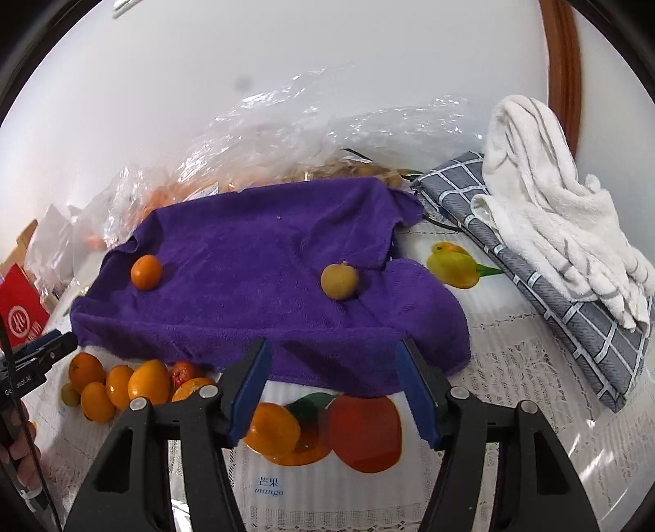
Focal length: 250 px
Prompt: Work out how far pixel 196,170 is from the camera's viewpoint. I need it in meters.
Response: Somewhere near 0.309 m.

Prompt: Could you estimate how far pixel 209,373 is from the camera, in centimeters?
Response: Looks like 15.5 cm.

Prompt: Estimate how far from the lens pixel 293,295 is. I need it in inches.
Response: The camera is 7.7 in from pixel 293,295.

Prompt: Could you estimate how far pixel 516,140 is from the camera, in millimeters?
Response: Approximately 178 mm.

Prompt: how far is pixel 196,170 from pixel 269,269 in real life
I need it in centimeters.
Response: Estimated: 22.5 cm.

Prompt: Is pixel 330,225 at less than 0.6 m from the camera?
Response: Yes.

